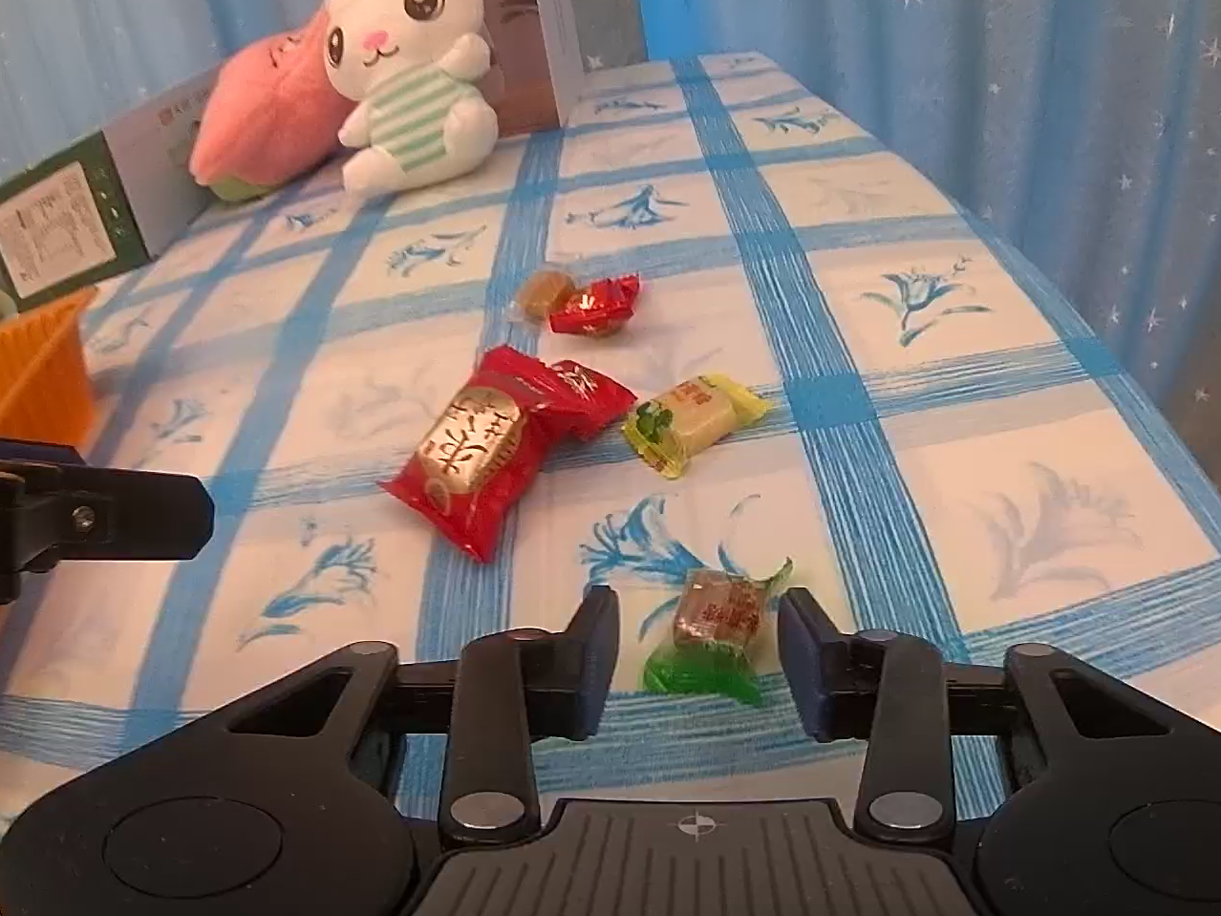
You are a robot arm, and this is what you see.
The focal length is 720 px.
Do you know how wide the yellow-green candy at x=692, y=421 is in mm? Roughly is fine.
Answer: The yellow-green candy at x=692, y=421 is approximately 24 mm in width.
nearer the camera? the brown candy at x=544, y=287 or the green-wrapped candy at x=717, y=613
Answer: When the brown candy at x=544, y=287 and the green-wrapped candy at x=717, y=613 are compared by distance to the camera, the closer is the green-wrapped candy.
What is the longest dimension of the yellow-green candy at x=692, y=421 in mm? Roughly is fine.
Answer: The object referred to as the yellow-green candy at x=692, y=421 is roughly 43 mm long.
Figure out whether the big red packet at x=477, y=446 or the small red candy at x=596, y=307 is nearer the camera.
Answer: Of the small red candy at x=596, y=307 and the big red packet at x=477, y=446, the lower depth value goes to the big red packet.
